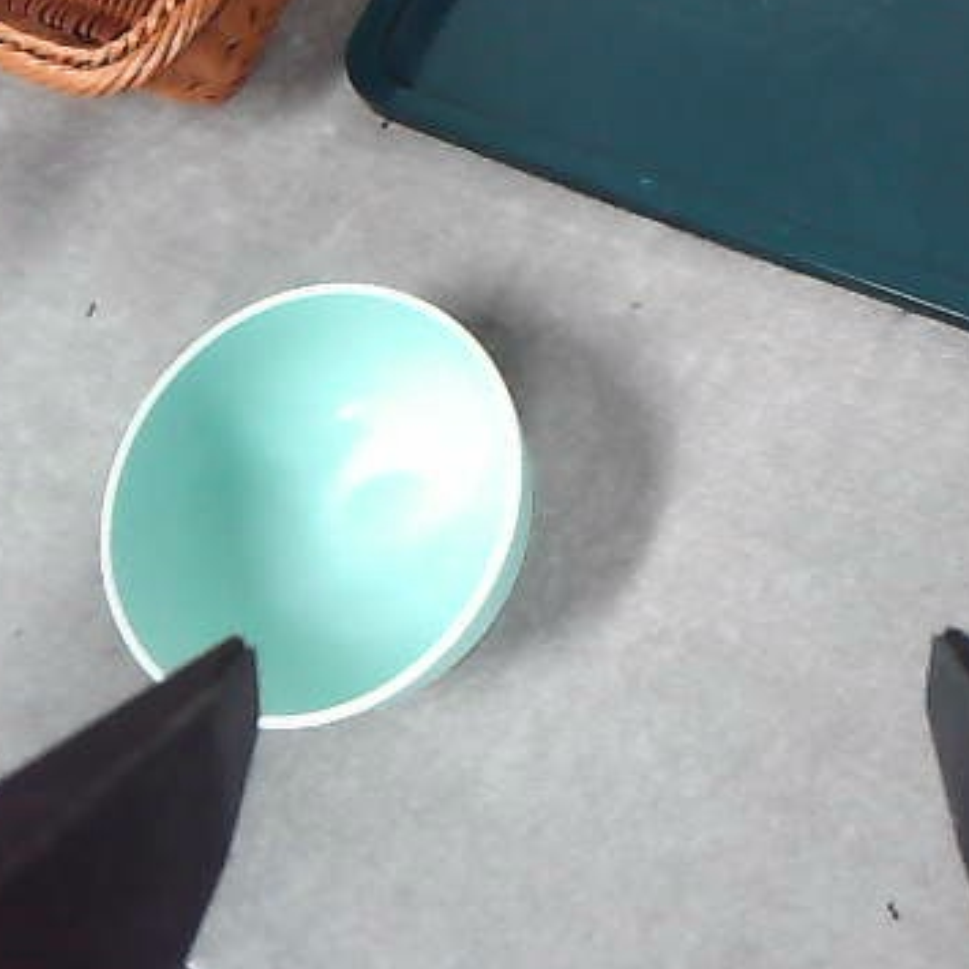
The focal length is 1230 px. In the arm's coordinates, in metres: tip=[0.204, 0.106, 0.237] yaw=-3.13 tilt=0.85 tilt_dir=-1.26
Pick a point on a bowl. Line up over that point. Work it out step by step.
Bowl: at (317, 498)
Where the gripper would land: (857, 840)
Offset right in the image ≈ -0.156 m
Offset up in the image ≈ 0.100 m
Image right, in the arm's axes = (cos(yaw), sin(yaw)) = (cos(-3.13), sin(-3.13)) = (-1.000, -0.012)
Image up, in the arm's axes = (-sin(yaw), cos(yaw)) = (0.012, -1.000)
Move = offset right · image right + offset up · image up = -0.156 · (-1.000, -0.012) + 0.100 · (0.012, -1.000) = (0.157, -0.098) m
Goal = tip + move = (0.204, 0.106) + (0.157, -0.098) = (0.361, 0.008) m
Distance to move = √(0.157² + (-0.098)²) = 0.185 m
Lined up already (within 0.02 m)? 0.185 ≥ 0.02, so no
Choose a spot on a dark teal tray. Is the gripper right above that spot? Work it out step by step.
Dark teal tray: at (893, 47)
Where the gripper would land: (857, 840)
Offset right in the image ≈ 0.031 m
Offset up in the image ≈ 0.227 m
Image right, in the arm's axes = (cos(yaw), sin(yaw)) = (cos(-3.13), sin(-3.13)) = (-1.000, -0.012)
Image up, in the arm's axes = (-sin(yaw), cos(yaw)) = (0.012, -1.000)
Move = offset right · image right + offset up · image up = 0.031 · (-1.000, -0.012) + 0.227 · (0.012, -1.000) = (-0.028, -0.227) m
Goal = tip + move = (0.204, 0.106) + (-0.028, -0.227) = (0.176, -0.121) m
Distance to move = √((-0.028)² + (-0.227)²) = 0.229 m
Lined up (within 0.02 m)? 0.229 ≥ 0.02, so no
